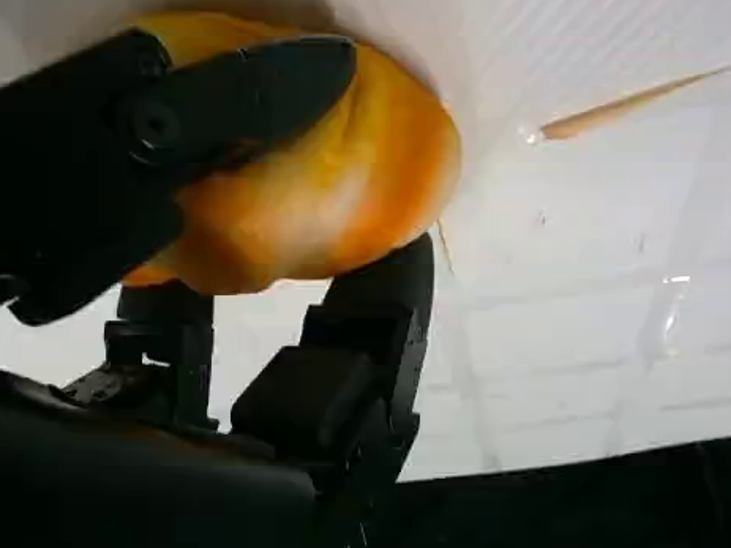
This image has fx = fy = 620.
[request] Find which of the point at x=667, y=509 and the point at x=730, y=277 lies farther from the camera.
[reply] the point at x=667, y=509
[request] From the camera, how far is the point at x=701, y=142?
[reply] 17.4 cm
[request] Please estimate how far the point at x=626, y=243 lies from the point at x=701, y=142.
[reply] 4.6 cm
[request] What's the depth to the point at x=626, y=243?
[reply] 21.2 cm
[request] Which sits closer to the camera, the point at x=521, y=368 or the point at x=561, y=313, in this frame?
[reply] the point at x=561, y=313
